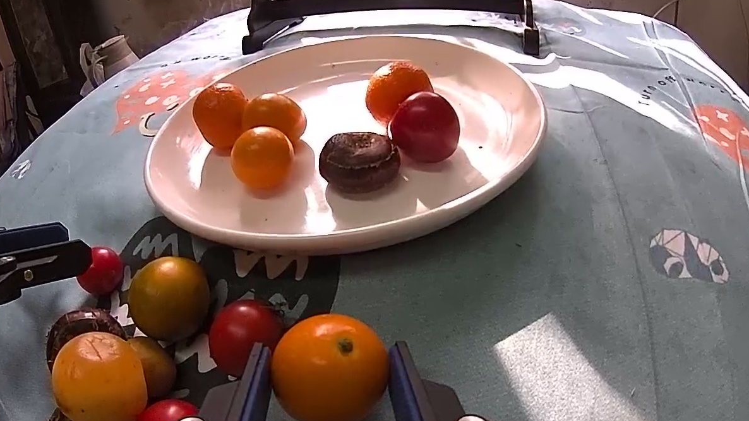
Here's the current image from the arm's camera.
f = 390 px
### Edge to edge, how wide is the orange at (x=329, y=363)? Roughly is fine.
approx. 3cm

### Can the hand, opened 2cm, get around the dark brown wrinkled fruit at (x=357, y=161)? Yes or no?
no

### closer one? the white oval plate / the dark brown wrinkled fruit at (x=357, y=161)
the dark brown wrinkled fruit

### At what distance from the camera does the small red tomato at (x=244, y=323) appear? Roughly is fine.
approx. 14cm

### camera to the orange at (x=329, y=363) distance pls
Roughly is fine.
approx. 11cm

